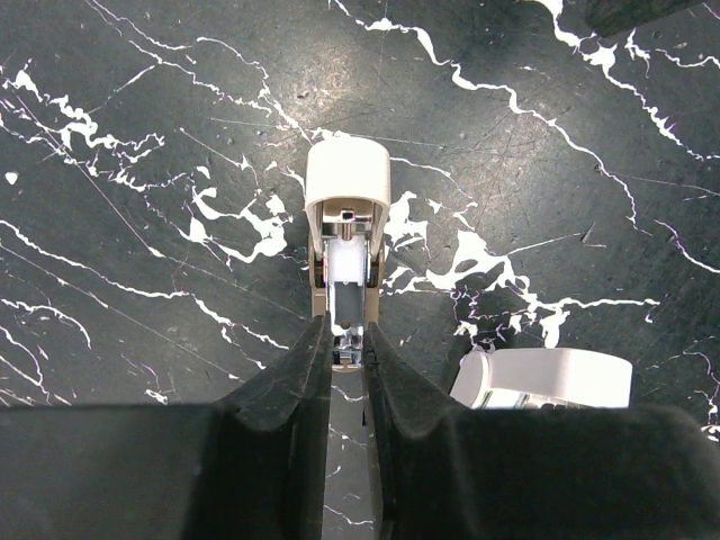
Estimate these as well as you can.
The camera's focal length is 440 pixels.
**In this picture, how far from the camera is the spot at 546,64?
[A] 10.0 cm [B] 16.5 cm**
[B]

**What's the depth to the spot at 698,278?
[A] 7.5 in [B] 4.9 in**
[A]

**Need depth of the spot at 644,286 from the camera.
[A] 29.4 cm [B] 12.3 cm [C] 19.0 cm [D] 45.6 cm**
[C]

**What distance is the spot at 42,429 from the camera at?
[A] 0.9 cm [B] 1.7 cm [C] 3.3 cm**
[C]

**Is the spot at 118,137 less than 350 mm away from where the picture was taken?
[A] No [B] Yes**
[B]

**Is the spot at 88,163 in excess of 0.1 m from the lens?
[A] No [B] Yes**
[B]

